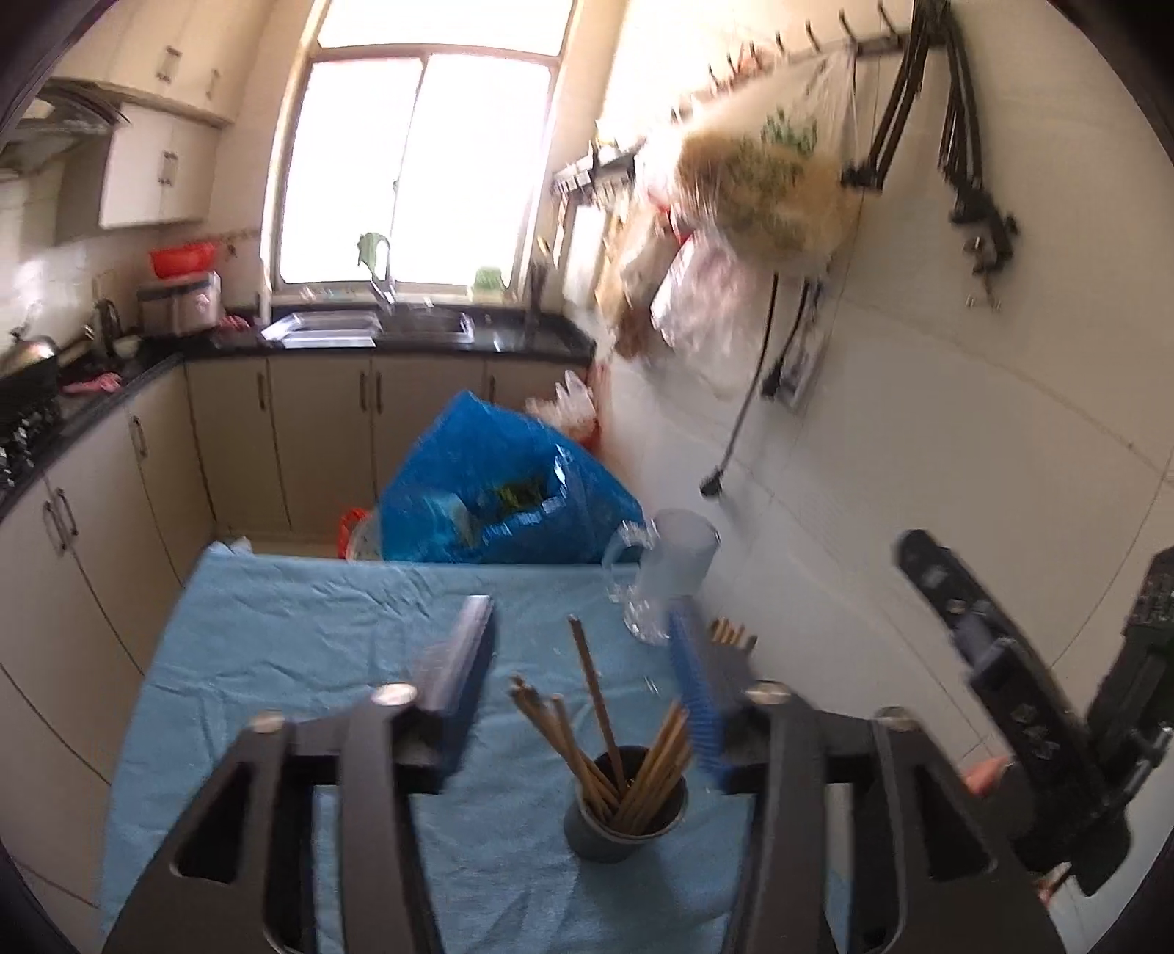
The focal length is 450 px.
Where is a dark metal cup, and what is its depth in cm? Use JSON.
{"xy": [597, 839], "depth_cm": 26.2}
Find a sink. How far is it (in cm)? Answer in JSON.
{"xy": [329, 330], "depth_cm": 132.8}
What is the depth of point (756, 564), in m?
0.657
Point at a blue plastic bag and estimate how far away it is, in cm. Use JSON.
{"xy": [499, 500], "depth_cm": 87.8}
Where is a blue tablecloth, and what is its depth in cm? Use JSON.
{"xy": [307, 660], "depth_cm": 40.3}
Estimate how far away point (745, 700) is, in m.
0.074
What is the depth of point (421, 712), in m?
0.074
